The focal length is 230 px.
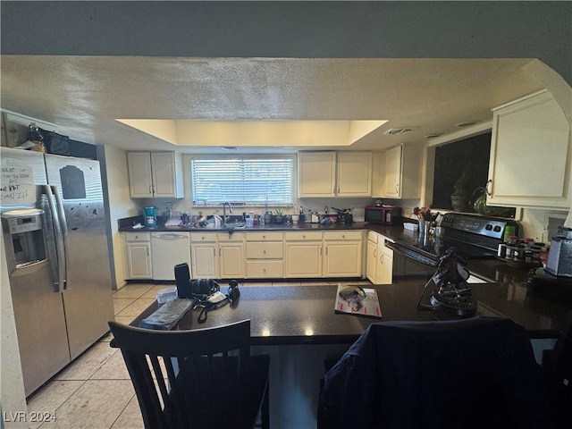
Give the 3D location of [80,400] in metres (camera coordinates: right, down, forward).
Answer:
(-1.51, 1.37, 1.69)

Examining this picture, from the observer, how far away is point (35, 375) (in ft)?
5.59

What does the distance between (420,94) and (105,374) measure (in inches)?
126

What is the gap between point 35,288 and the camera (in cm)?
171

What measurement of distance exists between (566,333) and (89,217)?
127 inches

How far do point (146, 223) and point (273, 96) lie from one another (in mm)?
3410

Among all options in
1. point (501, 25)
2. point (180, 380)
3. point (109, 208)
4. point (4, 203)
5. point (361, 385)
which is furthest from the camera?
point (109, 208)

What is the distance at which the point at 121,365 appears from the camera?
2010 mm

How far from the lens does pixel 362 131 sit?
2842mm

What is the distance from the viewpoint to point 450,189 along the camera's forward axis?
2936 millimetres

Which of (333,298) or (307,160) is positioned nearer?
(333,298)

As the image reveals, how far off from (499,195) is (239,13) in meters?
2.10

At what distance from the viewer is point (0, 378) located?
3.61ft

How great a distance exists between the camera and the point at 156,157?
12.2 feet

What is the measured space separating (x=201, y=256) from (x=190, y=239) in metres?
0.32

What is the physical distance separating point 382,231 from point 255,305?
8.24 ft

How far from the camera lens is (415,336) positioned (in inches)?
24.4

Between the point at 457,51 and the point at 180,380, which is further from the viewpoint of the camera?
the point at 457,51

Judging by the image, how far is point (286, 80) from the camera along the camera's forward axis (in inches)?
49.6

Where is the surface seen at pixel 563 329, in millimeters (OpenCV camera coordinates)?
(1003, 415, 828)

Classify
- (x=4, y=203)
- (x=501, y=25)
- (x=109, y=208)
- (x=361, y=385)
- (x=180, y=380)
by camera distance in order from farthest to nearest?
(x=109, y=208) → (x=4, y=203) → (x=501, y=25) → (x=180, y=380) → (x=361, y=385)

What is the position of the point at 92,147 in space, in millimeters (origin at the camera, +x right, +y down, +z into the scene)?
(-2649, -912, 3135)

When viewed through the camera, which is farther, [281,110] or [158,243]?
[158,243]
